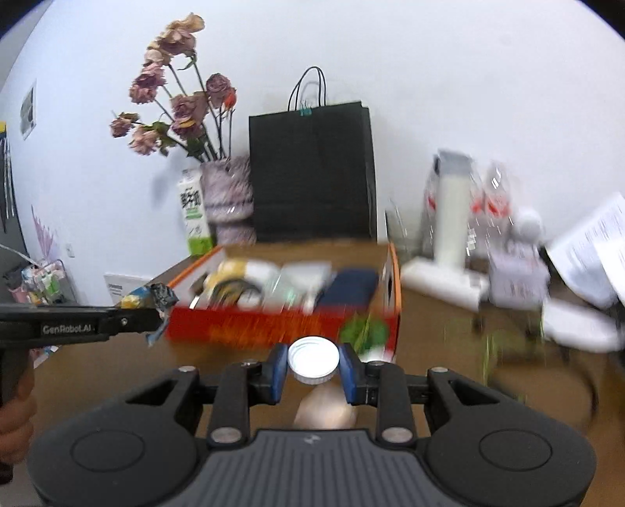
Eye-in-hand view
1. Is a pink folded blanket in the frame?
no
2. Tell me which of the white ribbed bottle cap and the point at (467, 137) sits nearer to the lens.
white ribbed bottle cap
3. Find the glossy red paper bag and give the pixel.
not in frame
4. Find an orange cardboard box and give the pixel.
(273, 325)
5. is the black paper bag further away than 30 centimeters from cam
yes
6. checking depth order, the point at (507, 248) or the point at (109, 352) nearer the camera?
point at (109, 352)
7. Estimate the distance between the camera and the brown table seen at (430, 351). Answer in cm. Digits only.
33.0
